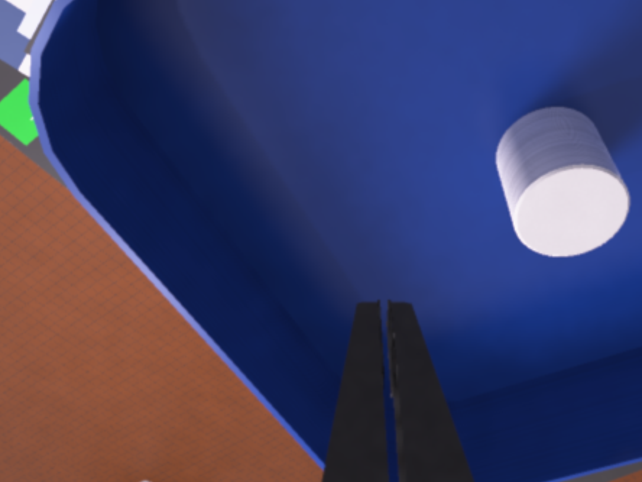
The z-distance from the camera to the surface at x=531, y=447 is 37 cm.
Seen from the camera, of the cylinder seen at x=560, y=183 and the bin seen at x=381, y=125 the further one is the bin.
Looking through the camera, the surface at x=394, y=93 is about 29 cm away.
Along the camera's viewing axis, the surface at x=632, y=117 is 29 cm out.
Of the surface at x=501, y=455 and the surface at x=129, y=171, the lower depth value goes to the surface at x=129, y=171.
In the real scene, the bin seen at x=381, y=125 and the surface at x=216, y=430 are separated by 138 cm, point to point.
The distance from the camera to the surface at x=216, y=430 is 157 cm.
In this image, the depth of the surface at x=573, y=346 is roughly 38 cm.
